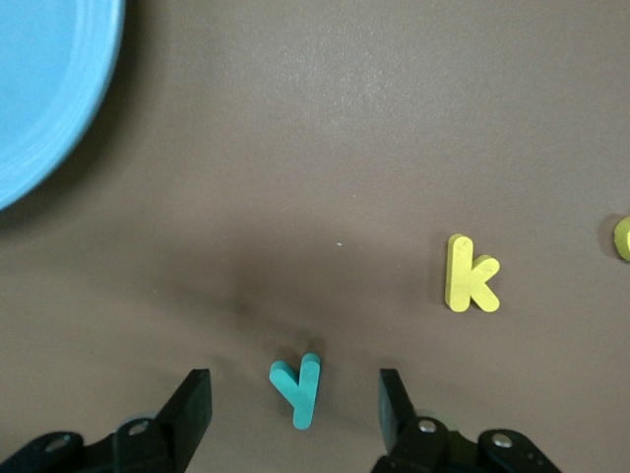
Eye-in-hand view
Suppose the yellow letter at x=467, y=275 gets nudged to the left in the picture; would it end up more centred? Answer in JSON.
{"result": "yes"}
If the gripper was sweeping rightward in the camera view to line up with the yellow letter and stopped now, which describes its error, overshot or stopped short? Answer in JSON.
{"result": "stopped short"}
